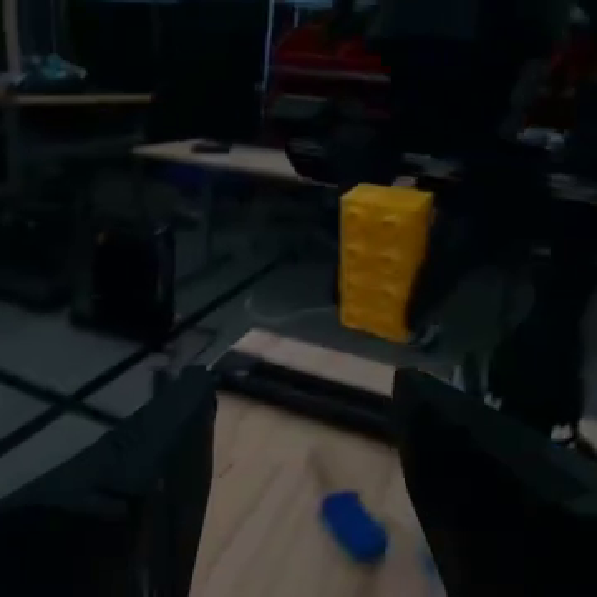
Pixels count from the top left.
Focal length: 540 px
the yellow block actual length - 6.4 cm
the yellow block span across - 3.6 cm
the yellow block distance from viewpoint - 21.7 cm
